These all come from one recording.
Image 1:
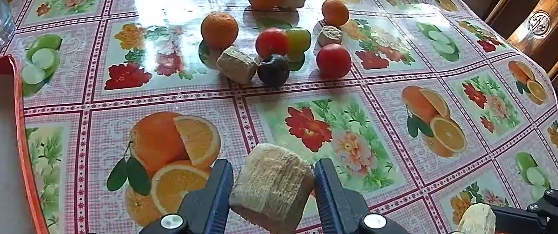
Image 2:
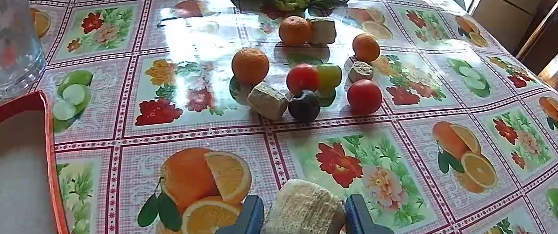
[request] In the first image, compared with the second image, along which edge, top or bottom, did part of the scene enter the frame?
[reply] Bottom
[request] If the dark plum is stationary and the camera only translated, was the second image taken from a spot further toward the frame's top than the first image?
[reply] Yes
